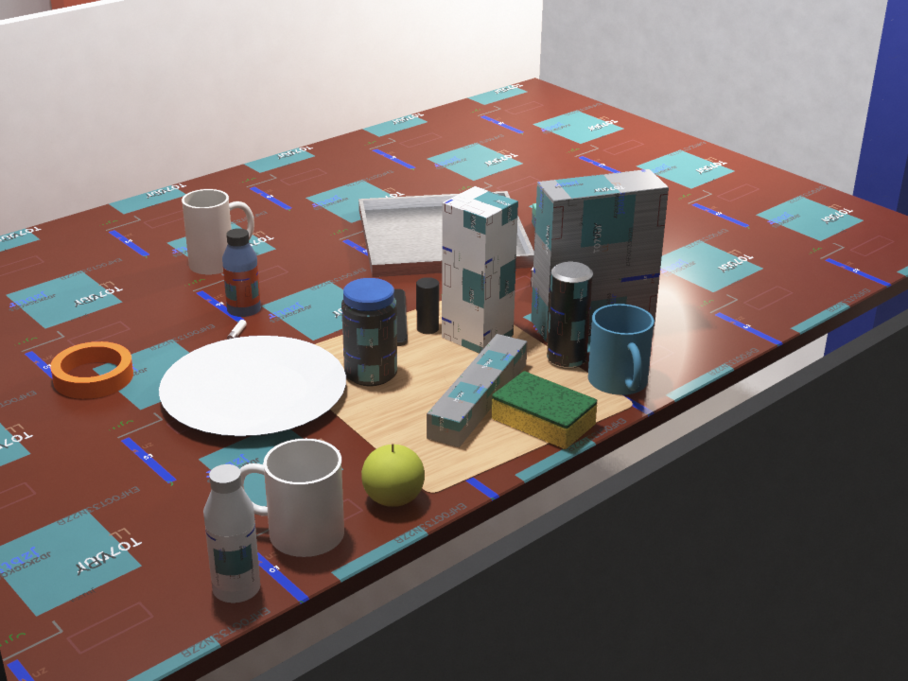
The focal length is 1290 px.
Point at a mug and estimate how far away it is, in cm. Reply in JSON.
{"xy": [620, 352], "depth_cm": 160.7}
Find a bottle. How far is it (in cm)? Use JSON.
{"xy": [231, 537], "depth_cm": 126.2}
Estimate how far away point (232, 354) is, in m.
1.696
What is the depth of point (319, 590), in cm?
132.1
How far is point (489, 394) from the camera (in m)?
1.592
